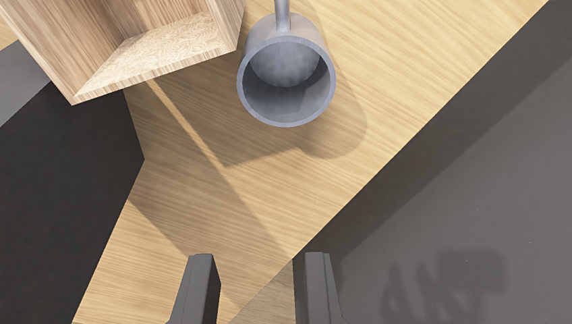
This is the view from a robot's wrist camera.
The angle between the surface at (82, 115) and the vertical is 0 degrees.
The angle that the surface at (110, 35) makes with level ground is 90 degrees.
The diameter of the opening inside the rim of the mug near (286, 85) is 2.5 inches.
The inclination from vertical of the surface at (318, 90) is 2 degrees.
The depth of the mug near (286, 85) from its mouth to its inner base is 2.2 inches.
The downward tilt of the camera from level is 51 degrees.
